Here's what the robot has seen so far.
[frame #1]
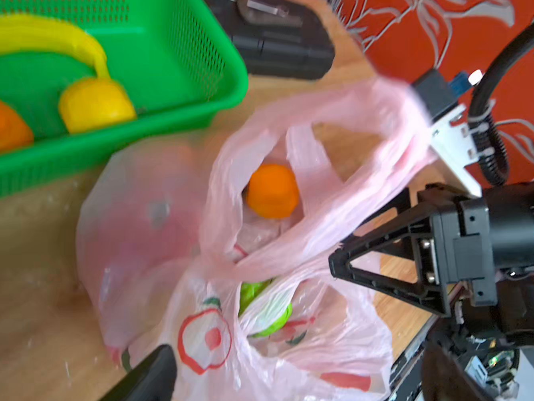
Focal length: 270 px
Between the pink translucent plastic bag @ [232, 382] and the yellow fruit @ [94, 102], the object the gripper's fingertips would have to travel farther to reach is the yellow fruit.
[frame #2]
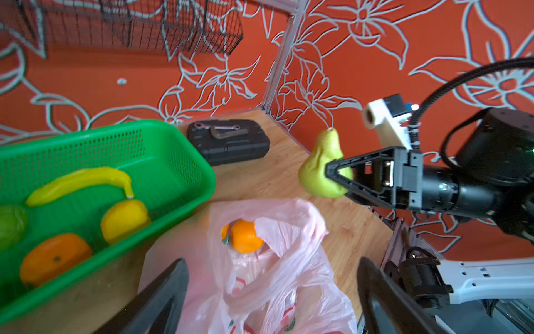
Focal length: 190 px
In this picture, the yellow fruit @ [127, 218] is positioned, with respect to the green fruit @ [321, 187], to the left.
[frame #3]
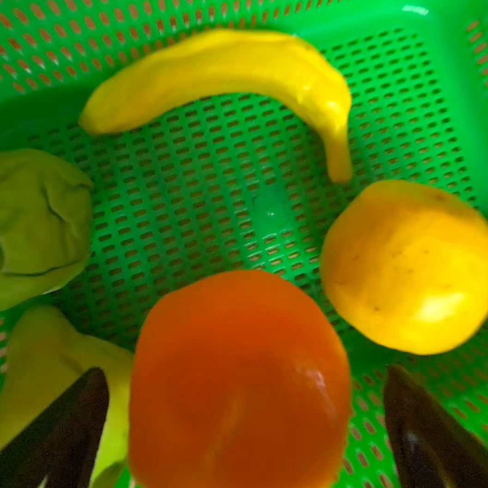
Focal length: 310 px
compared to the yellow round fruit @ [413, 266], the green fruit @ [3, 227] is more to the left in this shot.
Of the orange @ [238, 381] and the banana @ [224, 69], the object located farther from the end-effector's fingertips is the banana.
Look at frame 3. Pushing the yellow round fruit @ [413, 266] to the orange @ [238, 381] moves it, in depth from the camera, closer
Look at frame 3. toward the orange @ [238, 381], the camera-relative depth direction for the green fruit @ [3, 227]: closer
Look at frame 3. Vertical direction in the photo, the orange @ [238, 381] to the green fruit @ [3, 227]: up.
